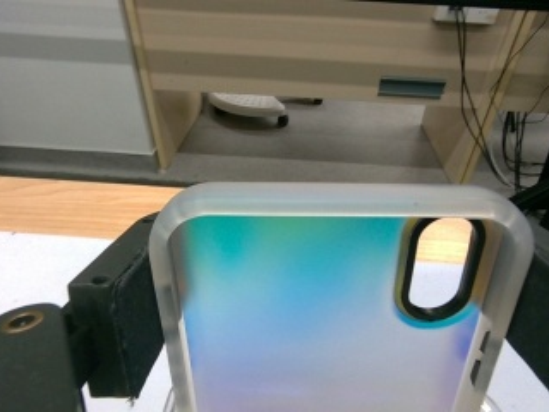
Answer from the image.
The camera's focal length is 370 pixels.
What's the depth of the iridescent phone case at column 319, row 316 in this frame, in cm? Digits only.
8.4
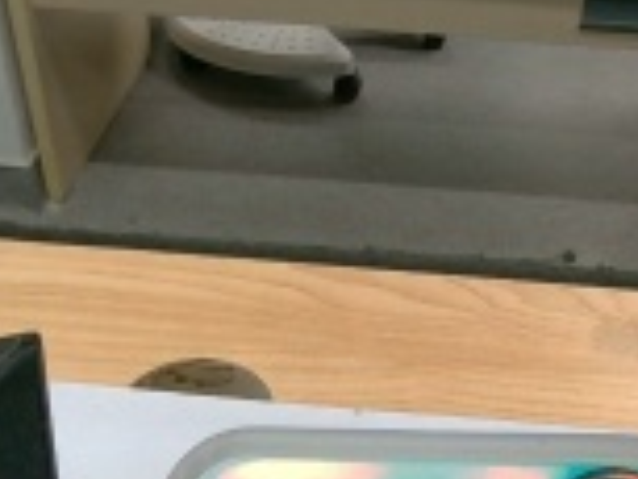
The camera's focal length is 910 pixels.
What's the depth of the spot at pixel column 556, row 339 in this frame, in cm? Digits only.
31.4
